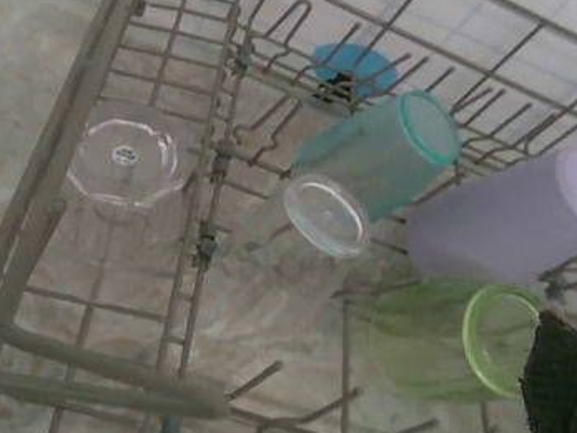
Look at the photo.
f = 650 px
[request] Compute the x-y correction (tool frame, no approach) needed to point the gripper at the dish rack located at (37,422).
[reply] Move the gripper 97 mm to the left and 239 mm down.
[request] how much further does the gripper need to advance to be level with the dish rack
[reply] Around 174 mm to go.
